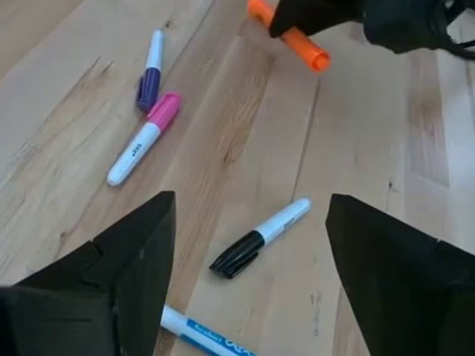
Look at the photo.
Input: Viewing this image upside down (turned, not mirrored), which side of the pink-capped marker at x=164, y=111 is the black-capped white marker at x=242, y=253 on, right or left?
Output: left
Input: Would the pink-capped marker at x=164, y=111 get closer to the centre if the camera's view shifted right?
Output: no
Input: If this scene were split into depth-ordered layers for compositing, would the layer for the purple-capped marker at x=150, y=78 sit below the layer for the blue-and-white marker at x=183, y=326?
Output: yes
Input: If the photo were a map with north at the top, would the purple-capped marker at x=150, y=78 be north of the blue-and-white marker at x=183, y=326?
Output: yes
